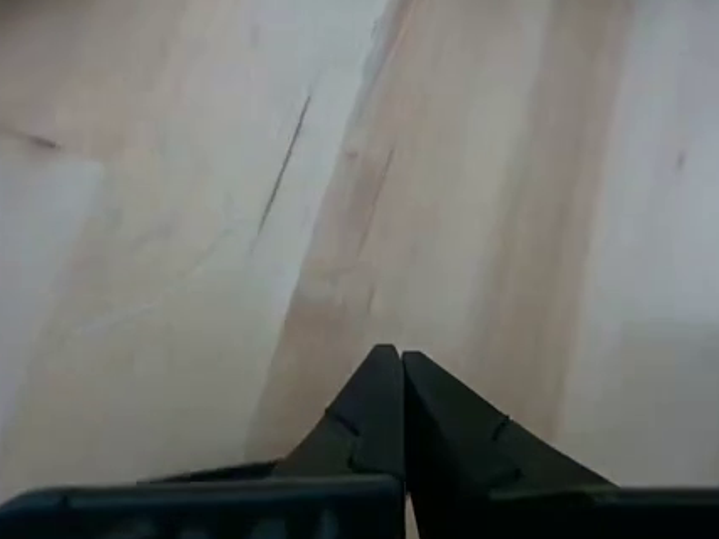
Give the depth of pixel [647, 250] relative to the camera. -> 15.6 cm
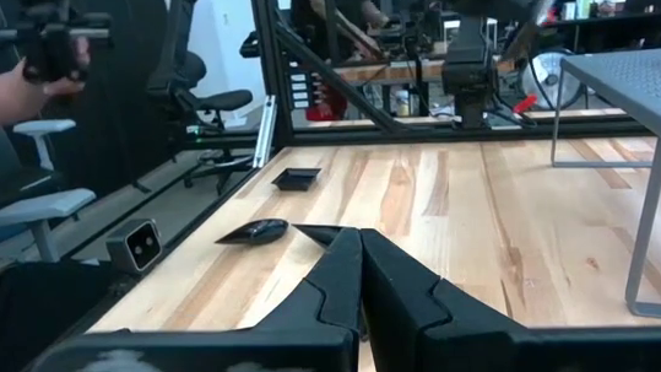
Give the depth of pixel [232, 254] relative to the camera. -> 45.8 cm
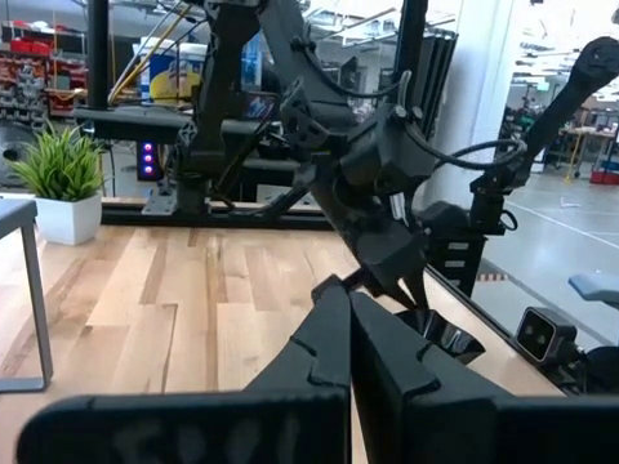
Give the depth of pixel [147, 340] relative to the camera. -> 41.3 cm
